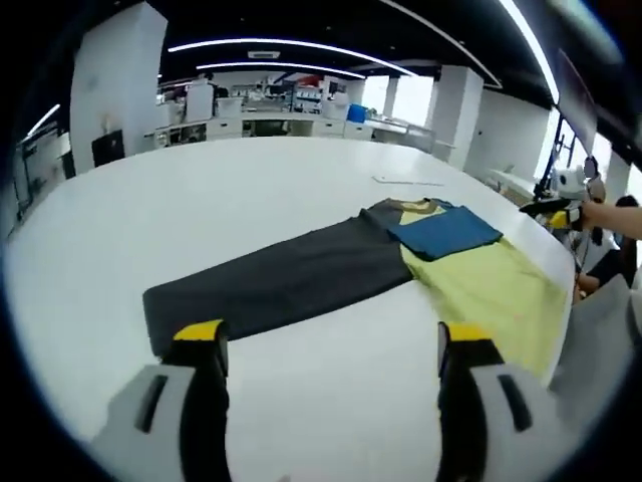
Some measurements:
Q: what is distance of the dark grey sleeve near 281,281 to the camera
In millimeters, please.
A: 225 millimeters
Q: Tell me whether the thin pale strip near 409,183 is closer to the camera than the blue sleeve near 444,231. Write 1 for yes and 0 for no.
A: 0
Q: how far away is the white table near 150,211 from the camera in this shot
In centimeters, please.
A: 30.2 centimeters
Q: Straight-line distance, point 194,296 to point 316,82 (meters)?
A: 7.565 meters
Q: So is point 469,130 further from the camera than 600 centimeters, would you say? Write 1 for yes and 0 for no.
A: 0
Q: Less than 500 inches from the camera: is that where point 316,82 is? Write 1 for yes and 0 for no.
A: 1
